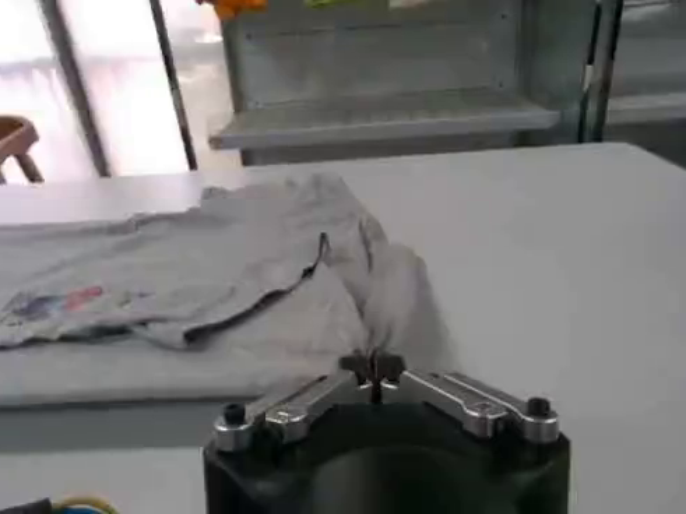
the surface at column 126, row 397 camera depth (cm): 26.7
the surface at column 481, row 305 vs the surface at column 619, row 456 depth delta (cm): 12.1
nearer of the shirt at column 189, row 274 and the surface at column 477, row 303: surface at column 477, row 303
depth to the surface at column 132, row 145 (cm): 190.6
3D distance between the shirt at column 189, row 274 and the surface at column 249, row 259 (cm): 5.1
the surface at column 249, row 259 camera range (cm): 40.6
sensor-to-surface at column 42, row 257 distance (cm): 46.3
